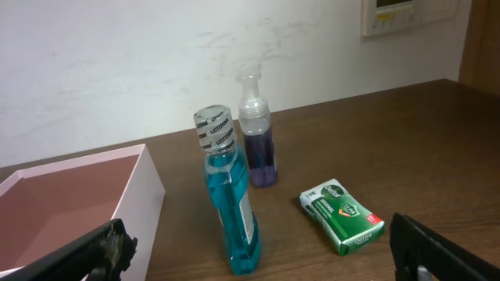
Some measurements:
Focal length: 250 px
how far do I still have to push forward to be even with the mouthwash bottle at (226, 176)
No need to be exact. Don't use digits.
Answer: Eleven centimetres.
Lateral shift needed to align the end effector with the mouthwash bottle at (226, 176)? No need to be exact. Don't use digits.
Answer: Two centimetres left.
